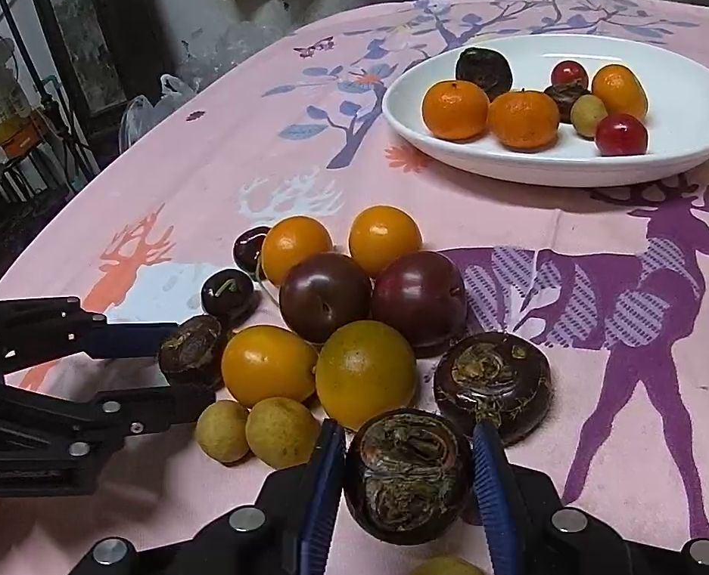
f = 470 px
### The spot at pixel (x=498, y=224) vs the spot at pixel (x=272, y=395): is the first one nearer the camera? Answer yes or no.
no

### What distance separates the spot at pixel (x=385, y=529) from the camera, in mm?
around 101mm

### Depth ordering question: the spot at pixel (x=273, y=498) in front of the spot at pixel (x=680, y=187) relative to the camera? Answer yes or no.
yes

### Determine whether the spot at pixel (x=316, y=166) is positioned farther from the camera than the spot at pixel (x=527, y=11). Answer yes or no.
no

